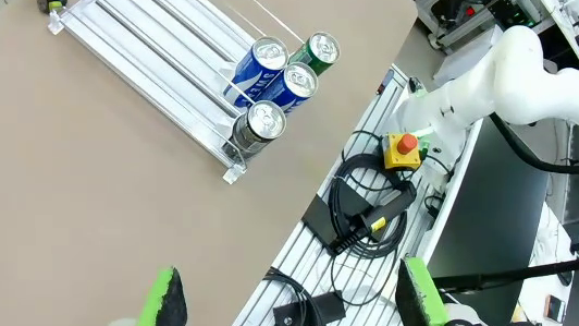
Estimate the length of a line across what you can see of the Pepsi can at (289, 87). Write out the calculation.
Physical span ~ 4.6 cm
Endpoints: (278, 77), (303, 101)
Span in the image = sqrt((303 - 278)**2 + (101 - 77)**2) = 35 px
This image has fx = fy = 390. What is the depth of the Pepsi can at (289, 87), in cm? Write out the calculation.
Depth = focal length * physical span / span in the image = 390 * 4.6 / 35 = 51.3 cm
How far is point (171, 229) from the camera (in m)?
0.542
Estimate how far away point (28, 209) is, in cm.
46.8
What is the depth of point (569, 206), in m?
2.703
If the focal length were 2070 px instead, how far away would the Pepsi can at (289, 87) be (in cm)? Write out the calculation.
Depth = focal length * physical span / span in the image = 2070 * 4.6 / 35 = 272.1 cm
